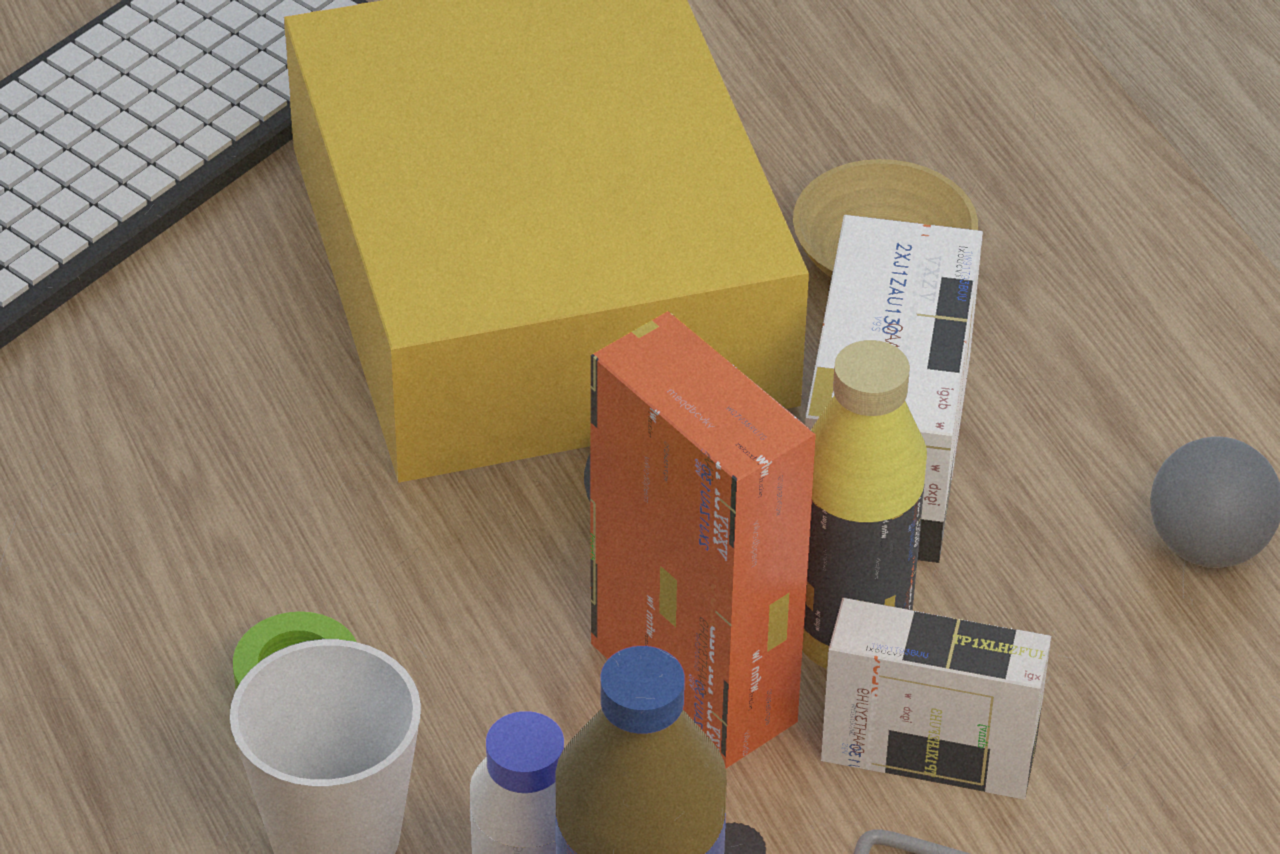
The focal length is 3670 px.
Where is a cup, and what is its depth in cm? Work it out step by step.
Location: (328, 737)
Edge pixels: (237, 747), (414, 747)
Apparent size = 414 - 237 = 177 px
Physical size ≈ 6.8 cm
Distance = focal length * physical size / apparent size = 3670 * 6.8 / 177 = 141.0 cm
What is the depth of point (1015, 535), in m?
1.611
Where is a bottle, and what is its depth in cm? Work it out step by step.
Location: (641, 768)
Edge pixels: (563, 750), (718, 750)
Apparent size = 718 - 563 = 155 px
Physical size ≈ 5.7 cm
Distance = focal length * physical size / apparent size = 3670 * 5.7 / 155 = 135.0 cm
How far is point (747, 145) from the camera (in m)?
1.663
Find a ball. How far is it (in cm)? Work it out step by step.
Location: (1216, 502)
Edge pixels: (1215, 436), (1215, 567)
Apparent size = 567 - 436 = 131 px
Physical size ≈ 5.6 cm
Distance = focal length * physical size / apparent size = 3670 * 5.6 / 131 = 156.9 cm
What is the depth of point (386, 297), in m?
1.591
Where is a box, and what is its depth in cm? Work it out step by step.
Location: (531, 211)
Edge pixels: (326, 252), (762, 169)
Apparent size = sqrt((762 - 326)^2 + (252 - 169)^2) = 444 px
Physical size ≈ 21.1 cm
Distance = focal length * physical size / apparent size = 3670 * 21.1 / 444 = 174.4 cm
